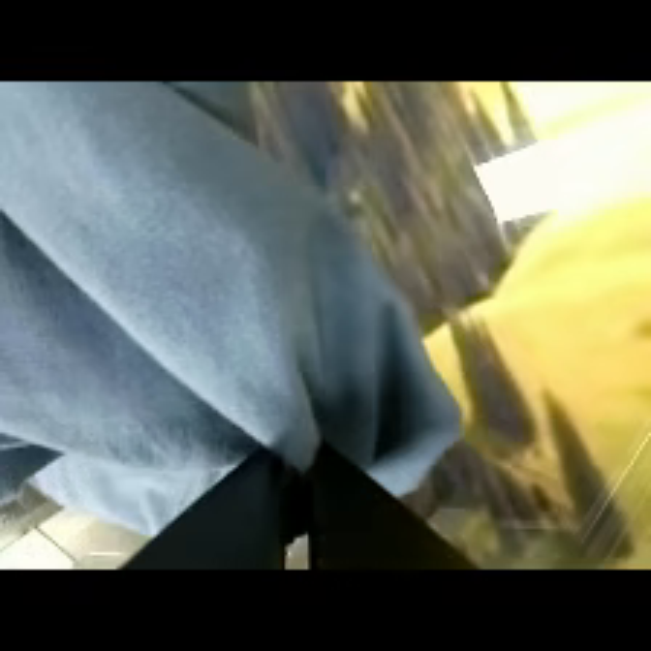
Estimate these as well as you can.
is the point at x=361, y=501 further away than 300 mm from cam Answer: no
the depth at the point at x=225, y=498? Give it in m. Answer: I'd estimate 0.123 m.
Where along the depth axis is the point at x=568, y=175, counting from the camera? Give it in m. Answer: Looks like 0.142 m.
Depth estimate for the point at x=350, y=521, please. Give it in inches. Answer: Close to 4.5 in.
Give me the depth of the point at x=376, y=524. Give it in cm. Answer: Estimated at 11.3 cm.
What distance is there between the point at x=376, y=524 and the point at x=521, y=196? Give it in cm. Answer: About 8.5 cm apart.
